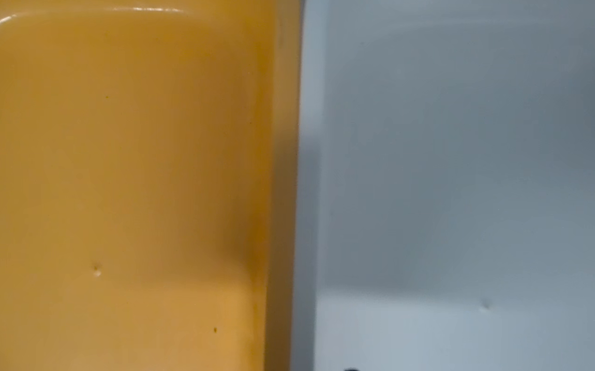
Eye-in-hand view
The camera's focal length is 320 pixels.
<question>depth of point (164, 206)</question>
<answer>13.1 cm</answer>
<question>what depth is point (432, 213) at</question>
<answer>13.9 cm</answer>
<question>Along the viewing direction, how far away is point (100, 184)?</question>
<answer>12.9 cm</answer>
<question>Quick one: depth of point (4, 278)?</question>
<answer>12.2 cm</answer>
